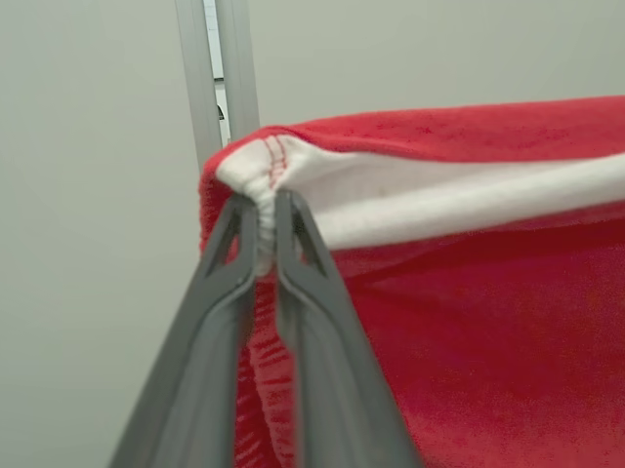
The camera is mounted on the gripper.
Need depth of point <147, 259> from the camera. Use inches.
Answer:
About 21.7 inches from the camera.
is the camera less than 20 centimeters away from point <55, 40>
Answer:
no
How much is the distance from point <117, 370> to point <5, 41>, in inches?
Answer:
My estimate is 15.6 inches.
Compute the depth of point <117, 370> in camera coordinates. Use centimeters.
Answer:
It's 56.8 centimeters away.
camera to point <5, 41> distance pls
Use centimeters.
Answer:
Depth: 44.1 centimeters.
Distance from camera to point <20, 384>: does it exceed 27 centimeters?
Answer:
yes
